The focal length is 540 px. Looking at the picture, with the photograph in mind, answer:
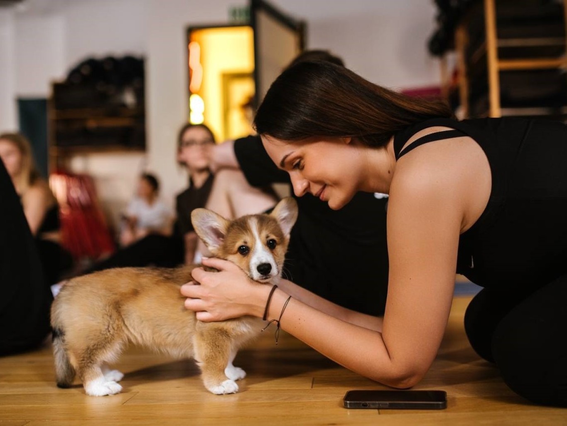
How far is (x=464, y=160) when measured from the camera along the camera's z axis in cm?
123

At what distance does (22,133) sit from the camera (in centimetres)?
808

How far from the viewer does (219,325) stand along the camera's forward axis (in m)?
1.58

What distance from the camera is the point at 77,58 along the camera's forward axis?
26.1 ft

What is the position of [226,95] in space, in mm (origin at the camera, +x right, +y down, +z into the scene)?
(-792, -1628, 7578)

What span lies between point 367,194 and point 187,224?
150 cm

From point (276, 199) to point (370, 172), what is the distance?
986 millimetres

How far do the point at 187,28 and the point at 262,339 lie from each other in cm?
548

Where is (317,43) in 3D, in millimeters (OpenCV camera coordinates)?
(425, -2083, 6715)

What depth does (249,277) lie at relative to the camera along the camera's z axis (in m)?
1.58

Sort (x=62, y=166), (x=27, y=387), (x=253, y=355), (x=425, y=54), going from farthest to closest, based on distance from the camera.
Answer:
(x=62, y=166)
(x=425, y=54)
(x=253, y=355)
(x=27, y=387)

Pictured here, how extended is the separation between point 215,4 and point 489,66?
4.08 metres

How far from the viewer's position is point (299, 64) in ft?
4.76

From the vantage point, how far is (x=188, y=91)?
23.0ft

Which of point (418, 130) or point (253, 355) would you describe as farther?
point (253, 355)

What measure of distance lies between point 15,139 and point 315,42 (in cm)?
409

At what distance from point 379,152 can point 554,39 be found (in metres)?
3.21

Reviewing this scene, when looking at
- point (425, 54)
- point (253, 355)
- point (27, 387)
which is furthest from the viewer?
point (425, 54)

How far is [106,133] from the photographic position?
293 inches

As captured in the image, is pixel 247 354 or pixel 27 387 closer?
pixel 27 387

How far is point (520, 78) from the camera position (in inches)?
159

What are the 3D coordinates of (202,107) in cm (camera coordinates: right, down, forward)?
(-108, -141, 728)
